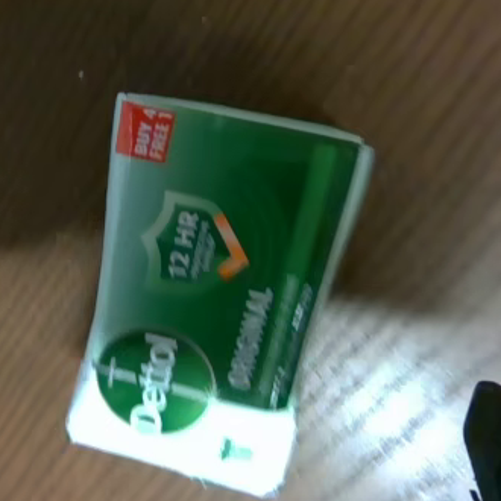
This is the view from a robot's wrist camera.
Longest side of the green soap carton — how long? A rough figure will do. Answer in a sentence.
The estimate for the length of the green soap carton is 0.08m.
Can I get the width of the green soap carton? A rough figure will do. Answer in a sentence.
The green soap carton measures 0.05m across.
